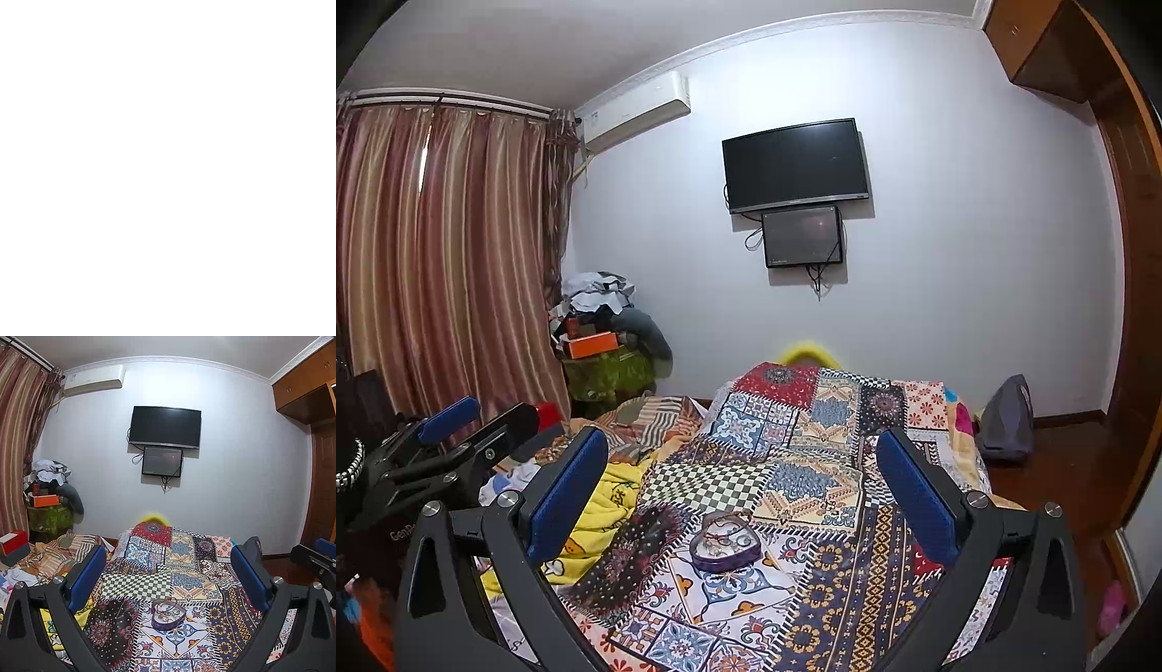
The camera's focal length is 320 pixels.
camera distance the yellow blanket located at (610, 496) minus pixel (771, 535): 0.2 m.
pixel (638, 145) or the grey bag located at (1007, 419) in front: The grey bag located at (1007, 419).
depth at pixel (632, 215): 1.9 m.
pixel (652, 302) camera range: 2.0 m.
line length the grey bag located at (1007, 419) to the yellow blanket located at (610, 496): 1.6 m.
depth to pixel (560, 388): 1.8 m.
pixel (818, 248) distance from pixel (560, 388): 1.7 m.
